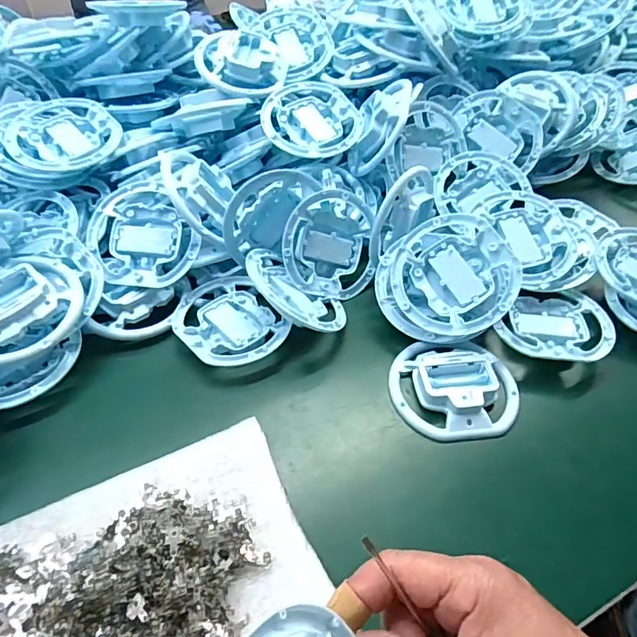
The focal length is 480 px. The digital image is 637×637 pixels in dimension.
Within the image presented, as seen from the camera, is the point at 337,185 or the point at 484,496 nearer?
the point at 484,496

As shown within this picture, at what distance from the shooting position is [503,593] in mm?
206

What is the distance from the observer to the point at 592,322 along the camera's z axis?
1.459 ft

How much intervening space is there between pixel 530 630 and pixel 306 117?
48.8cm

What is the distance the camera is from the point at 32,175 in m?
0.485

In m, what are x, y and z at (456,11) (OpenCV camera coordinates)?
(0.168, -0.372, 0.584)

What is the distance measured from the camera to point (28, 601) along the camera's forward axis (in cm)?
28.4

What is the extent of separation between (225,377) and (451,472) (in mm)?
206

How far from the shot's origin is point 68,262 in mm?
433

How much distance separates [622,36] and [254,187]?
2.274 feet

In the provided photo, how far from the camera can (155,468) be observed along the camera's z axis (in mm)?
352

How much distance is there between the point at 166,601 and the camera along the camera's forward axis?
27.9 centimetres

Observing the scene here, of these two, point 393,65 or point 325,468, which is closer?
point 325,468

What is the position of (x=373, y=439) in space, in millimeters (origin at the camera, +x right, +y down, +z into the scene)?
(43, 94, 376)

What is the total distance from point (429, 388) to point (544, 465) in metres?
0.102

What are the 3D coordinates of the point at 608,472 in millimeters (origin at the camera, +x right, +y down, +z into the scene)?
(220, 117, 365)

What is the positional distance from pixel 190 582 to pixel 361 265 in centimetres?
31.7

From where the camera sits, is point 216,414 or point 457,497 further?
point 216,414

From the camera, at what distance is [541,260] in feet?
1.547

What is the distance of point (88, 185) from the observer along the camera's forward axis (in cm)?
52.0

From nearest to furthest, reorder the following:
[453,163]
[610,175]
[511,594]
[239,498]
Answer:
[511,594] < [239,498] < [453,163] < [610,175]

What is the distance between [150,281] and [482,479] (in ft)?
1.076

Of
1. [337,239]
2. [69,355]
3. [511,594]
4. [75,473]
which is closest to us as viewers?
[511,594]
